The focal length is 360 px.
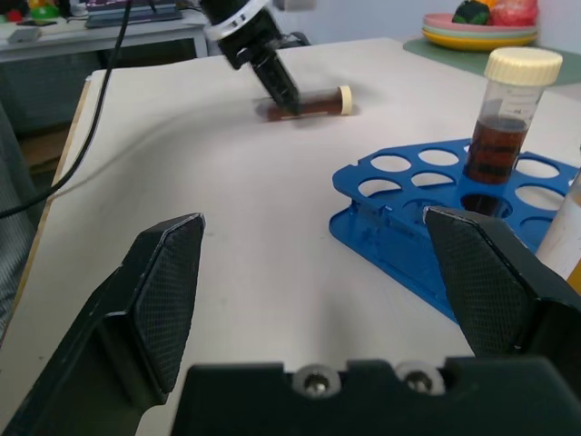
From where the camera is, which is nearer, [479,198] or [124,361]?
[124,361]

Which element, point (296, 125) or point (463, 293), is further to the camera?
point (296, 125)

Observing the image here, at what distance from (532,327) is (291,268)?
0.550 ft

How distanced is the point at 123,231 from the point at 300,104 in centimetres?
23.3

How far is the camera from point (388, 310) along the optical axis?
7.78 inches

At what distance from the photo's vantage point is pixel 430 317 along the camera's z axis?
0.632 feet

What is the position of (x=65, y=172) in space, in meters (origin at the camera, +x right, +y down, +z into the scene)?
(-0.211, -0.043, 0.337)

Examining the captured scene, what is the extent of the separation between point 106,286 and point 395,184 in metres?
0.209

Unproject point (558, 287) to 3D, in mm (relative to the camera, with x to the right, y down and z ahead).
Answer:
(48, 12, 62)

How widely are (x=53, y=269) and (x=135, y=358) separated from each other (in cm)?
21.2

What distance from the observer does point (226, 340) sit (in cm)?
18.5

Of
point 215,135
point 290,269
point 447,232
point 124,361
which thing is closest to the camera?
point 124,361

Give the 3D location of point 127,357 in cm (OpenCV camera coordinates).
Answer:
(-2.8, 2.5, 6.3)

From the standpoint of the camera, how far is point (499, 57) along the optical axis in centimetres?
18.0

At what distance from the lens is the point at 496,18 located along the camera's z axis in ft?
2.058

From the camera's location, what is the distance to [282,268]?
225 millimetres

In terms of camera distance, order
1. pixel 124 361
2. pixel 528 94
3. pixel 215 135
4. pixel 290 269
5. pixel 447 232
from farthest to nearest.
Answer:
pixel 215 135 > pixel 290 269 > pixel 528 94 > pixel 447 232 > pixel 124 361

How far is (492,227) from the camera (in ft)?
0.252

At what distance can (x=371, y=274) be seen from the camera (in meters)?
0.219

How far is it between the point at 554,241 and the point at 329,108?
299 mm

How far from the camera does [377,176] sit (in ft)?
0.742

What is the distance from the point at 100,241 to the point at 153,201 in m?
0.053
